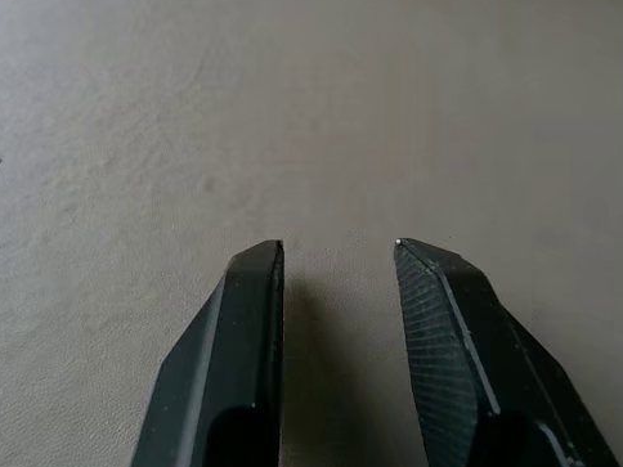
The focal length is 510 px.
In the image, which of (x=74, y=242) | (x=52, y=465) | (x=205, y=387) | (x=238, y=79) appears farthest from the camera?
(x=238, y=79)

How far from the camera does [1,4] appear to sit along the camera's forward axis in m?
0.167

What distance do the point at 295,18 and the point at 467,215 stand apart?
92 millimetres

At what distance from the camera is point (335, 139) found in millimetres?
133

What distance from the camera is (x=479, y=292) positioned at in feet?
0.258

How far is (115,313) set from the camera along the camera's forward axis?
0.102 metres

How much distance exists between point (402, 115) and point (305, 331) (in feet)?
0.228

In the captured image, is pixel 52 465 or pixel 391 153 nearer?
pixel 52 465

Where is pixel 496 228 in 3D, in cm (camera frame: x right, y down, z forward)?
(4.1, -0.1, 11.5)

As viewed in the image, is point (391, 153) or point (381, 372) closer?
point (381, 372)

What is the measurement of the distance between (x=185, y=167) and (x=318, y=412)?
0.069 m

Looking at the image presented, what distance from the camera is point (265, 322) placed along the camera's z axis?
72 millimetres

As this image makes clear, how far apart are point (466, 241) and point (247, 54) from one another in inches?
3.46

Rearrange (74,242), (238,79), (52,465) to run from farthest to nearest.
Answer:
(238,79)
(74,242)
(52,465)

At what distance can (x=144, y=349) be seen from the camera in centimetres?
9.7

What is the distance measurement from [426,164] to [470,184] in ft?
0.039

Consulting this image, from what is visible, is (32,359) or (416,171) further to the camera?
(416,171)

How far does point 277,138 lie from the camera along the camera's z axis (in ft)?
0.438

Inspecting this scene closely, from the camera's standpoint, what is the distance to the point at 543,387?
0.211 feet

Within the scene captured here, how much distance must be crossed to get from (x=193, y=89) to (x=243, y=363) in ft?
0.332

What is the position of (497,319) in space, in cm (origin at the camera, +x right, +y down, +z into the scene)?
(2.6, 1.2, 7.3)

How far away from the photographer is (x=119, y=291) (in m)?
0.105

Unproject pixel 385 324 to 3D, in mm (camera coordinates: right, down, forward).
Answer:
(14, 18, 99)
